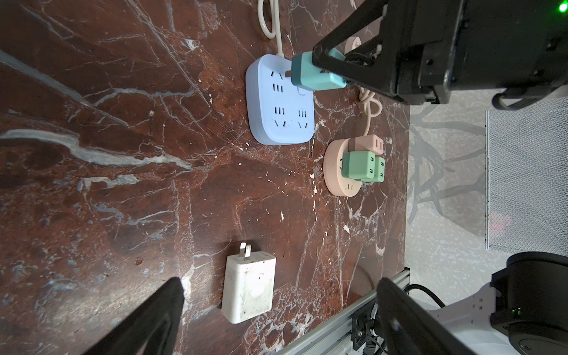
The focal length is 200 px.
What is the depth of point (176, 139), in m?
0.193
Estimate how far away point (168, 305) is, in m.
0.077
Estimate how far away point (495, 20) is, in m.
0.107
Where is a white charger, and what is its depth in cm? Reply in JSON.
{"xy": [251, 268], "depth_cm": 21.6}
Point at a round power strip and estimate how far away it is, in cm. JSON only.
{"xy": [342, 186], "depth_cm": 34.6}
